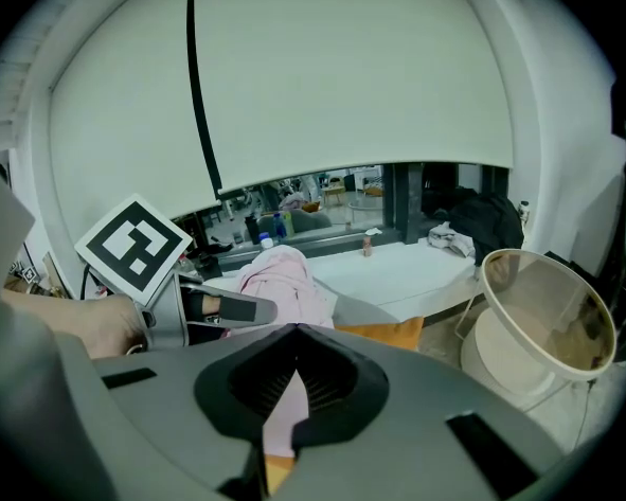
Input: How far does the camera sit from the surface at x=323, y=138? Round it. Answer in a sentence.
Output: It's roughly 0.48 m from the lens.
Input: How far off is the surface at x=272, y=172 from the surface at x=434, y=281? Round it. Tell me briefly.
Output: approx 0.74 m
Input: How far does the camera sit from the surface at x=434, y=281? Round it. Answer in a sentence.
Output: The surface at x=434, y=281 sits about 0.56 m away.
